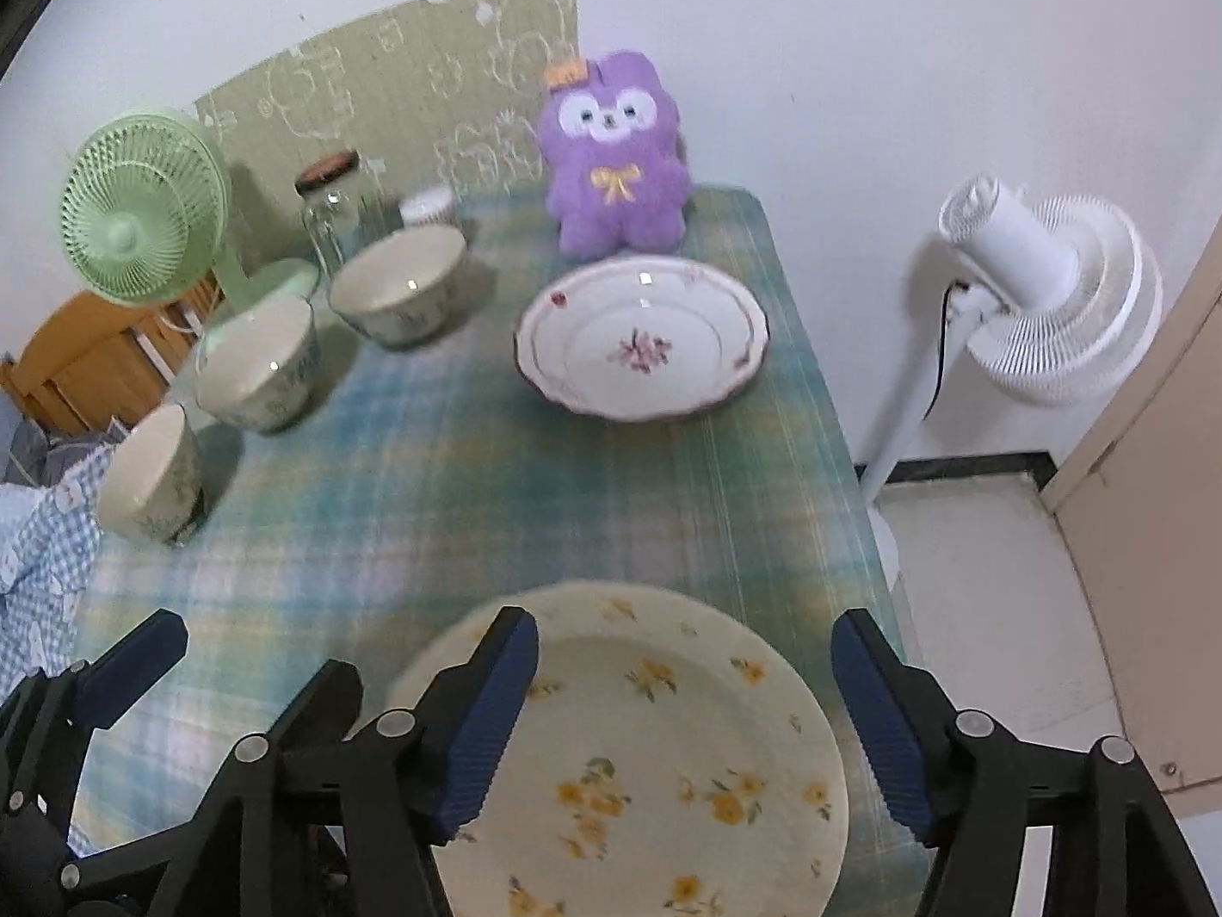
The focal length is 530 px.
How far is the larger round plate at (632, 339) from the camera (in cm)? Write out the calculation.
Physical size: about 17.5 cm
Edges: (516, 338), (768, 338)
Size in pixels = 768 - 516 = 252 px
Distance from the camera = focal length * physical size / size in pixels = 530 * 17.5 / 252 = 36.8 cm
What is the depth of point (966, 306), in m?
0.54
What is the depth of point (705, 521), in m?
0.31
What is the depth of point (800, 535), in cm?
30.2
